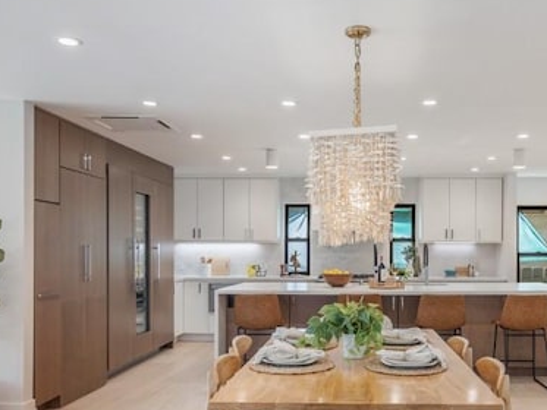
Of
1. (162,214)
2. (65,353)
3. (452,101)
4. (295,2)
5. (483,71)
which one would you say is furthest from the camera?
(162,214)

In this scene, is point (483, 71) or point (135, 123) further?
point (135, 123)

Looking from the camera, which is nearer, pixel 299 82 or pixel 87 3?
pixel 87 3

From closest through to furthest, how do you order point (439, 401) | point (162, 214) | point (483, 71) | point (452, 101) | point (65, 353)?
point (439, 401), point (483, 71), point (452, 101), point (65, 353), point (162, 214)

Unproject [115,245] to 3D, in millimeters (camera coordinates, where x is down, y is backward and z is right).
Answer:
(417, -5893, -1574)

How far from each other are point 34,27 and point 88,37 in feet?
0.82

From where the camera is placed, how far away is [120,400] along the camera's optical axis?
5016 millimetres

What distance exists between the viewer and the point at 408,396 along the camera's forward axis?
214 centimetres

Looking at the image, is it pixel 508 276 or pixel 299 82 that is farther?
pixel 508 276

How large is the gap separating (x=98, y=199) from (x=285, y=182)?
3.28 meters

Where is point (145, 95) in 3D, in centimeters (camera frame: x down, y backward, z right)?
(-79, -428, -91)

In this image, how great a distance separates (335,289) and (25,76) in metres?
3.17

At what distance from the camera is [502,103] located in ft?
13.5

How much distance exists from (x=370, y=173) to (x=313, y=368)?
116cm

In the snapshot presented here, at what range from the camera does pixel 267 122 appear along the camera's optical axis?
4972mm

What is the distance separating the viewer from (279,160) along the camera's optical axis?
6.89m

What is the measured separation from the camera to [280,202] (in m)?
8.35

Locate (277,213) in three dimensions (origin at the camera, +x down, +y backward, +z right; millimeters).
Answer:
(124, -8248, 82)

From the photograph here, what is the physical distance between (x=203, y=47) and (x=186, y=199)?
534cm

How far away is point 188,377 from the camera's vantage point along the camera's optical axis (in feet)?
19.2

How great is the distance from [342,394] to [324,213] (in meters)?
1.35

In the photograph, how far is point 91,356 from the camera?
5.35 meters

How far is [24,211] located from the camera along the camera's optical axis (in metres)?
4.42
